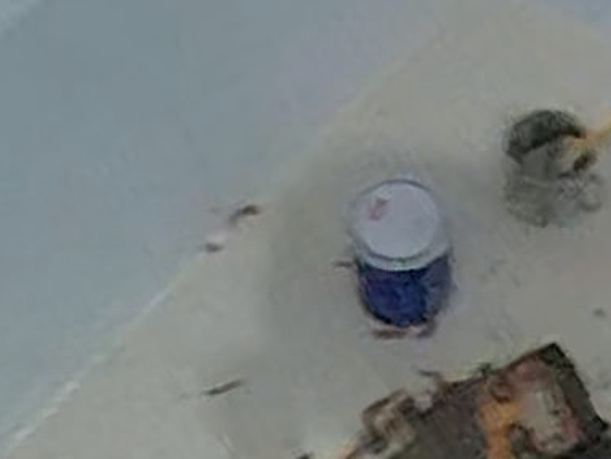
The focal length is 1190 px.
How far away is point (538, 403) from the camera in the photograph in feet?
3.93

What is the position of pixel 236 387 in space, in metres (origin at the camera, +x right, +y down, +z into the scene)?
(-0.073, 0.169, 1.279)

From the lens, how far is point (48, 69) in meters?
1.05

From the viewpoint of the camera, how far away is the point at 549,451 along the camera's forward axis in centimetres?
117.2

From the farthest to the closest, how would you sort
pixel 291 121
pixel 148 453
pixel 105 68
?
pixel 291 121
pixel 148 453
pixel 105 68

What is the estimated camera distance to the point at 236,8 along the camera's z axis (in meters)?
1.26

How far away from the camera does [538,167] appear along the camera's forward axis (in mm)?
1288

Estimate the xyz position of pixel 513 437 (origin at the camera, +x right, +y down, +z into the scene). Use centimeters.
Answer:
(20.9, 20.8, 117.9)

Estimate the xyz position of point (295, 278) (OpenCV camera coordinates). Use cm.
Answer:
(-1.0, 5.2, 127.9)

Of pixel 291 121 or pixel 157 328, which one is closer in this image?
pixel 157 328

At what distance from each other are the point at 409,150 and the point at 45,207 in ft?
1.69

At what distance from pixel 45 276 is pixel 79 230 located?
62 mm

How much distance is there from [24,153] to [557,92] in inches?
22.54

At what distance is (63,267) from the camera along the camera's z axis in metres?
1.27

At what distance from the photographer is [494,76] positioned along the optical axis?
4.555 feet

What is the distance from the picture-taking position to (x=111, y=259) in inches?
51.61

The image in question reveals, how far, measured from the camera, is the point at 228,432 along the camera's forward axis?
1.27m

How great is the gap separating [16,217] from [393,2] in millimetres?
518

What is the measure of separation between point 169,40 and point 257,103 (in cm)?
18.4

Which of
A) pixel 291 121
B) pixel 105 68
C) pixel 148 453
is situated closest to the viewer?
pixel 105 68

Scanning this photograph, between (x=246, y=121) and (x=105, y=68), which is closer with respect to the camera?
(x=105, y=68)

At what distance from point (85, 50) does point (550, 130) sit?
51.0 centimetres

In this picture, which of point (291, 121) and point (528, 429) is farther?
point (291, 121)
